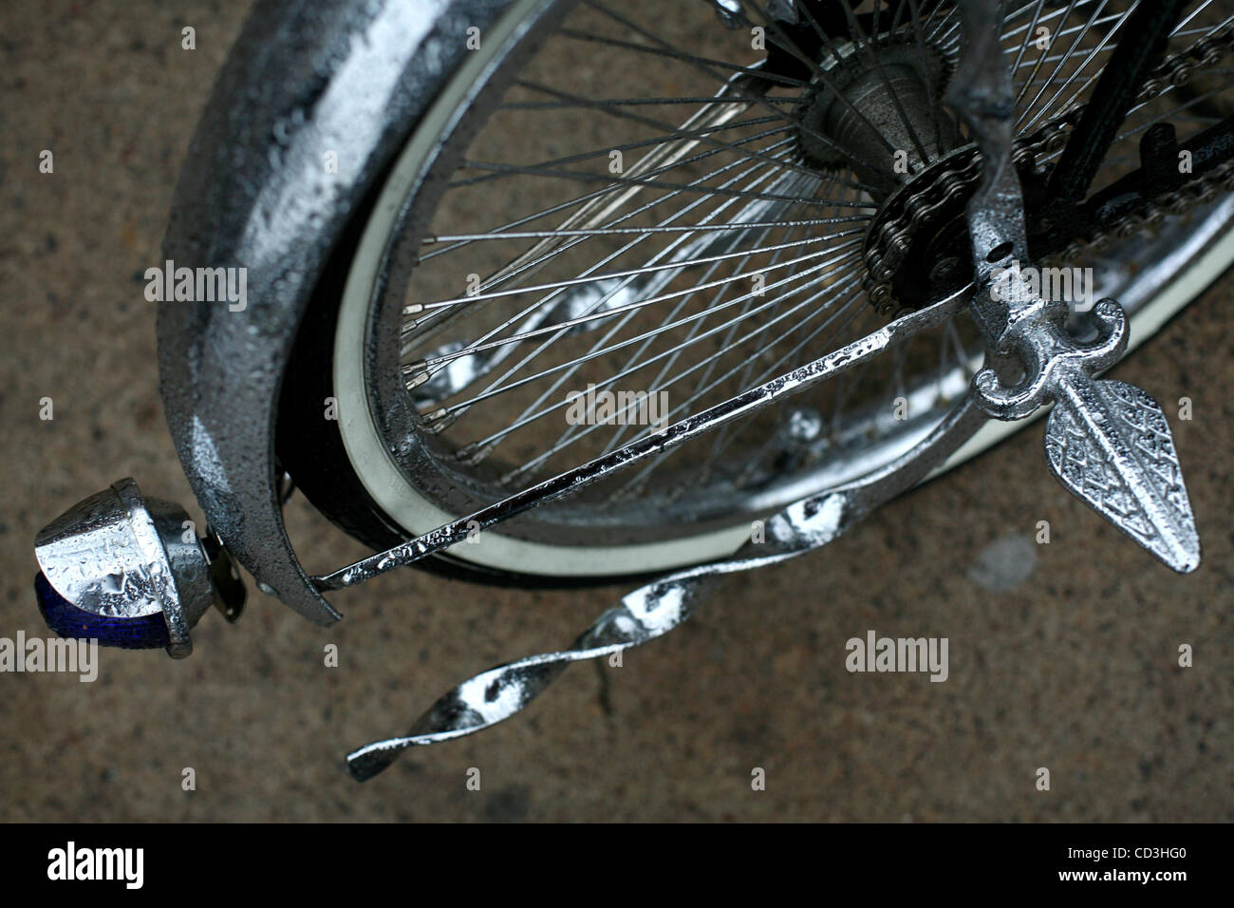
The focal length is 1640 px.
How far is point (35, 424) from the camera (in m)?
0.904
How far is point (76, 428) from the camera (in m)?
0.905
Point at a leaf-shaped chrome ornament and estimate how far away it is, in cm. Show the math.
Pixel: (1124, 467)
Endpoints: (1068, 386), (1193, 568)
Size in pixels = sqrt((1193 - 1068)^2 + (568 - 386)^2) = 221 px
Actual size: about 8.6 cm
Distance = focal length * actual size / size in pixels = 1640 * 8.6 / 221 = 63.8 cm
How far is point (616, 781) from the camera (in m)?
0.877
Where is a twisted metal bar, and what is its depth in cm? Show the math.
Pixel: (673, 596)
Endpoints: (352, 775), (983, 424)
Size in pixels = sqrt((983 - 352)^2 + (775 - 424)^2) = 722 px
Actual size: about 29.8 cm
Distance = focal length * actual size / size in pixels = 1640 * 29.8 / 722 = 67.7 cm
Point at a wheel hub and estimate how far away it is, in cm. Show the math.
Pixel: (876, 114)
Endpoints: (798, 138), (944, 91)
Size in pixels = sqrt((944 - 798)^2 + (138 - 91)^2) = 153 px
Actual size: about 6.4 cm
Distance = focal length * actual size / size in pixels = 1640 * 6.4 / 153 = 68.6 cm
